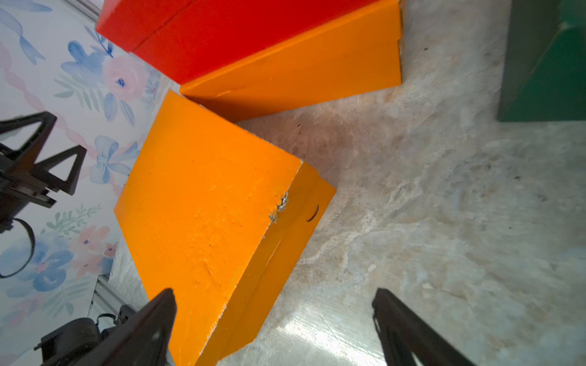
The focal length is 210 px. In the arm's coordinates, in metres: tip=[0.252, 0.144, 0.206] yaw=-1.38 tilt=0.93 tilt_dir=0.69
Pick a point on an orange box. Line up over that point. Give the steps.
Orange box: at (340, 60)
Going straight down, the gripper lands at: (367, 274)
Error right in the image ≈ 0.014 m (measured in the arm's xy plane; from this camera angle, the point appears left of the landing spot)
Error up in the image ≈ 0.224 m
Image right, in the arm's axes = (cos(yaw), sin(yaw)) = (cos(-1.38), sin(-1.38)) = (0.190, -0.982)
Image up, in the arm's axes = (-sin(yaw), cos(yaw)) = (0.982, 0.190)
Move = error right × image right + error up × image up = 0.014 × (0.190, -0.982) + 0.224 × (0.982, 0.190) = (0.223, 0.029) m
Target = tip + move = (0.252, 0.144) + (0.223, 0.029) = (0.475, 0.173) m
Distance to move = √(0.223² + 0.029²) = 0.225 m
Lined up before moving (within 0.02 m)? 0.225 ≥ 0.02, so no
